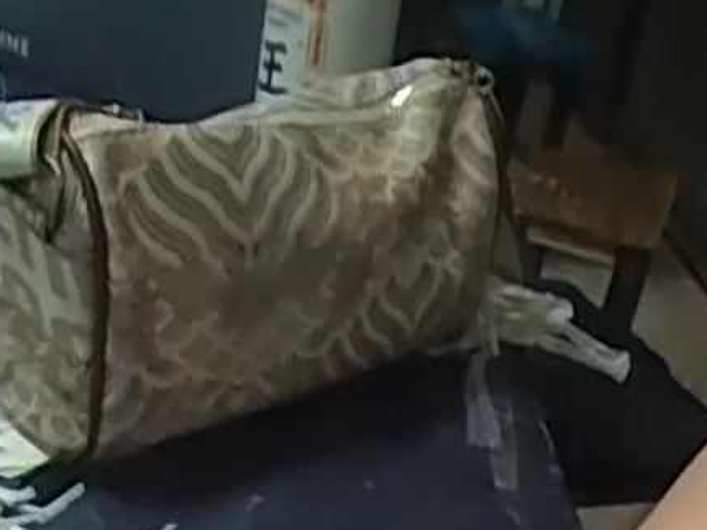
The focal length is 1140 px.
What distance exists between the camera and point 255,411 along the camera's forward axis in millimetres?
476

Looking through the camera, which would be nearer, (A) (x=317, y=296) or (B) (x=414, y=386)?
(A) (x=317, y=296)

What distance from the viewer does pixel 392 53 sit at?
0.661 m

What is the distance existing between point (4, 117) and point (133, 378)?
10.7 centimetres

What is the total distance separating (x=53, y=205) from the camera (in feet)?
1.340

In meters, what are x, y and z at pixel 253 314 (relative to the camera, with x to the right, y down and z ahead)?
(-0.040, 0.020, 0.458)

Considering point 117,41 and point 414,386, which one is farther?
point 117,41

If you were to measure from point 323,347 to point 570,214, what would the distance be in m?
1.493

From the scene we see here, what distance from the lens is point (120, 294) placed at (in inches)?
16.45

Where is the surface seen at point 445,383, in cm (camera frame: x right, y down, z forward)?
(4.4, 5.7, 55.2)

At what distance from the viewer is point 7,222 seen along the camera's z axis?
42.7 cm

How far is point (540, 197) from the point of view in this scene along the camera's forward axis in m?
1.883

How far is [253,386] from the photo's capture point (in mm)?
472

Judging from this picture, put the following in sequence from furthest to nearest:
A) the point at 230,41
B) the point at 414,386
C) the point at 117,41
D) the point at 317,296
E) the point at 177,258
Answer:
the point at 117,41 → the point at 230,41 → the point at 414,386 → the point at 317,296 → the point at 177,258

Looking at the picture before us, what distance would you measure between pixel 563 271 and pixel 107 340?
147.8cm

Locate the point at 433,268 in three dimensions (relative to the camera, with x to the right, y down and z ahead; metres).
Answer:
(0.037, 0.002, 0.532)

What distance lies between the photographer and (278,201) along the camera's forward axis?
1.492ft

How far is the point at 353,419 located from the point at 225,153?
13.4 centimetres

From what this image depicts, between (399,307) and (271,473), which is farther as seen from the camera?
(399,307)

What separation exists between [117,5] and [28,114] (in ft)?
1.473

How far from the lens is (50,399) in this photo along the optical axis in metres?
0.444

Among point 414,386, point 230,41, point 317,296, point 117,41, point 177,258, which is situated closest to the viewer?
point 177,258

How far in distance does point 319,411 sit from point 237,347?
0.055 m
